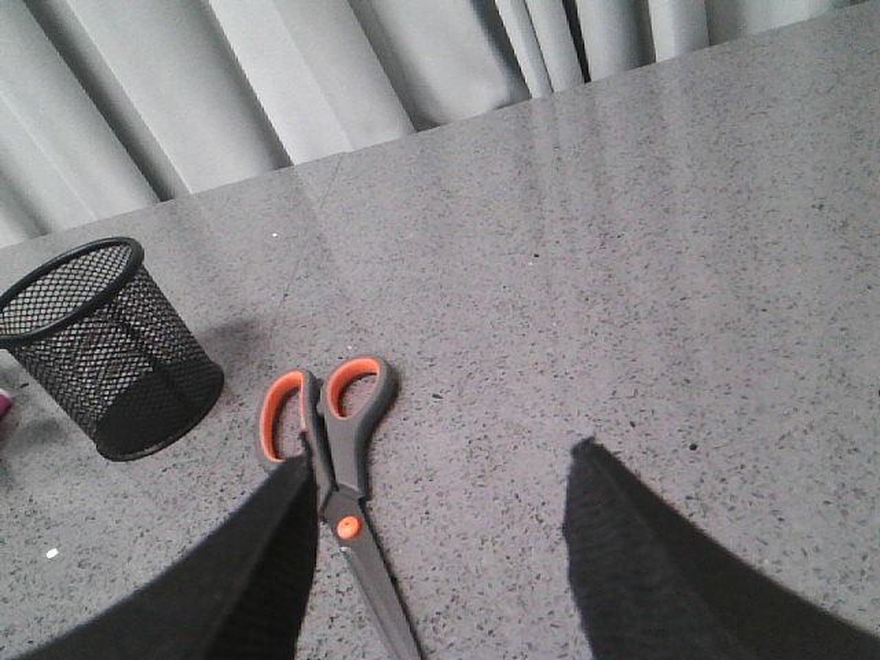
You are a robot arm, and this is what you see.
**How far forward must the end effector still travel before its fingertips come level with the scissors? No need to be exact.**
approx. 192 millimeters

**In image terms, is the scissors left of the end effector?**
yes

